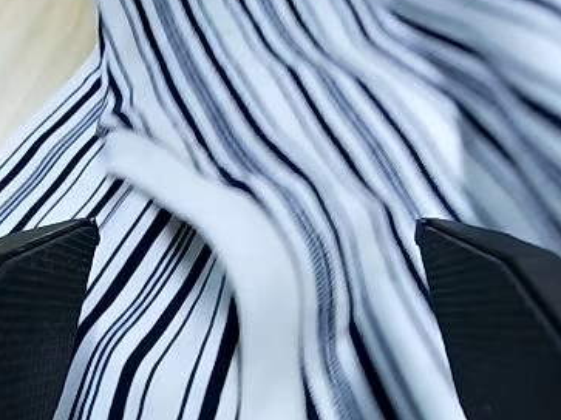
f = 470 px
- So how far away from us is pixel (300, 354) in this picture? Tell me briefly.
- By my estimate, pixel (300, 354) is 110 mm from the camera.
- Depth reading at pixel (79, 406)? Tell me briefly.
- The picture puts pixel (79, 406) at a depth of 108 mm.
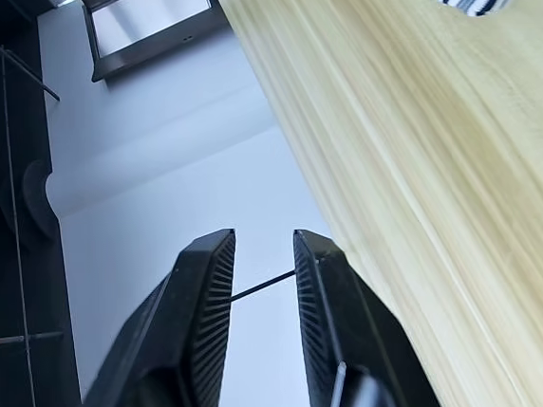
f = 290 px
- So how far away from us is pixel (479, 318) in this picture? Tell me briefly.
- By my estimate, pixel (479, 318) is 260 mm from the camera.
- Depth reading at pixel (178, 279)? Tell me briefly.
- The picture puts pixel (178, 279) at a depth of 63 mm.
